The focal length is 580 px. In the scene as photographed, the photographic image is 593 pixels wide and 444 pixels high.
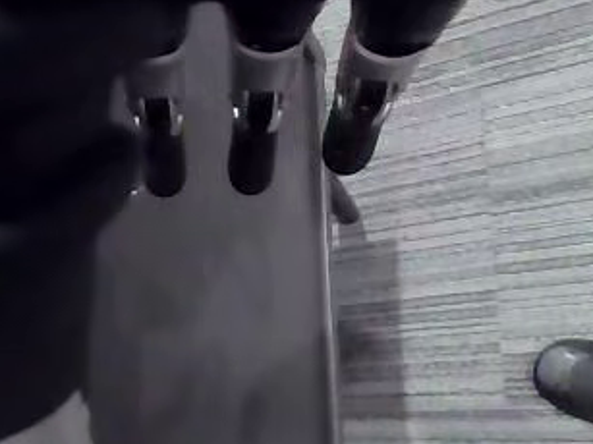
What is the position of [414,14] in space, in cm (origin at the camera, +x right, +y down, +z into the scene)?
(1.7, -3.1, 10.1)

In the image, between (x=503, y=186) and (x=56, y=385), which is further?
(x=503, y=186)

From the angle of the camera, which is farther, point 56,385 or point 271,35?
point 271,35

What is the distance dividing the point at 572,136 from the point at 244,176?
0.562m

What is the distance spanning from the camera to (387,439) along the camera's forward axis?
0.634 metres

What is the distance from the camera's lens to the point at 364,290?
0.698 m

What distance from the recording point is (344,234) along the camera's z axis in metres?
0.731

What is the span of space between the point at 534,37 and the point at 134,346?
65.7 centimetres

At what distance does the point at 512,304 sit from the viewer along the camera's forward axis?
644 mm

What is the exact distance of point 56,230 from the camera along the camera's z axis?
56 mm

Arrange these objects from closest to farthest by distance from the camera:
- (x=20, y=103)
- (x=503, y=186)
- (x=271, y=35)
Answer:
(x=20, y=103)
(x=271, y=35)
(x=503, y=186)

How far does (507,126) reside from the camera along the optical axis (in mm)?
707

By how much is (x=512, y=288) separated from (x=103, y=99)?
64.2 centimetres

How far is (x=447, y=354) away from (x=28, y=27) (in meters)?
0.644

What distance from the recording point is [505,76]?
72.6 cm

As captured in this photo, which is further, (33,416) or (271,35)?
(271,35)

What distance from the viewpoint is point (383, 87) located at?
145mm

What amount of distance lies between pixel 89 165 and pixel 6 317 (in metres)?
0.018

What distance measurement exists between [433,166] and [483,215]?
0.263 ft

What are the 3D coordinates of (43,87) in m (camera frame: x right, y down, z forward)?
(-0.022, -0.012, 0.051)

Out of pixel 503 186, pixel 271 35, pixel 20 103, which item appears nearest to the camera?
pixel 20 103

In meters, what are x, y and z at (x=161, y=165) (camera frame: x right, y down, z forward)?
(-0.038, -0.016, 0.166)

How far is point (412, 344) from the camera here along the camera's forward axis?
2.167 feet
